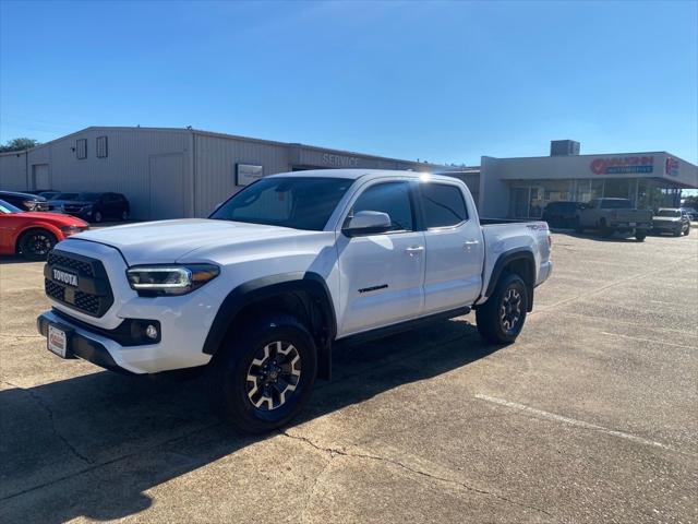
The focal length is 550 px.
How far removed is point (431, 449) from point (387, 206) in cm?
218

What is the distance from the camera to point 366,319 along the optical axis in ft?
15.2

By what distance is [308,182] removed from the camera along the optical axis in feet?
16.8

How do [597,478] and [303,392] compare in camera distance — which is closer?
[597,478]

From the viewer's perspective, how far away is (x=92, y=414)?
13.9 feet

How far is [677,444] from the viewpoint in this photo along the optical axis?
4.02 m

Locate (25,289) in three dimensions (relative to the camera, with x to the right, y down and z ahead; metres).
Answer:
(-5.14, 0.44, 8.80)

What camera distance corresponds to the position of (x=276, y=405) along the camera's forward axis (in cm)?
405

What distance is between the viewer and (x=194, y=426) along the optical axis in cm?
411

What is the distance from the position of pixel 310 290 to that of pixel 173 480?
1547 mm

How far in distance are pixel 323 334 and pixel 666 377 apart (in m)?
3.66

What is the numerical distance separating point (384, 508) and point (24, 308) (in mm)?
6446

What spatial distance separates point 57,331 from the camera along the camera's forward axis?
3918 millimetres

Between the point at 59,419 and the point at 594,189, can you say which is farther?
the point at 594,189

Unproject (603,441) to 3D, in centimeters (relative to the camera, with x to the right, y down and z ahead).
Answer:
(185, 130, 403)

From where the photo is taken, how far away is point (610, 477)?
352 centimetres

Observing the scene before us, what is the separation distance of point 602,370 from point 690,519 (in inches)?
109

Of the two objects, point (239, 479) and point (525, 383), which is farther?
point (525, 383)

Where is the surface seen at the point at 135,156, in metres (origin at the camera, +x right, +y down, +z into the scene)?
(-10.87, -5.37, 28.27)

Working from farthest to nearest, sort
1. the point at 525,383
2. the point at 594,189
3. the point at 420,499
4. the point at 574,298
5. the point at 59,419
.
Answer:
1. the point at 594,189
2. the point at 574,298
3. the point at 525,383
4. the point at 59,419
5. the point at 420,499

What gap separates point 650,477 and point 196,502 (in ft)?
9.22

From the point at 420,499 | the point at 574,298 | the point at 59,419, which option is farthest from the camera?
the point at 574,298

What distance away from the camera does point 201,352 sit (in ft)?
11.7
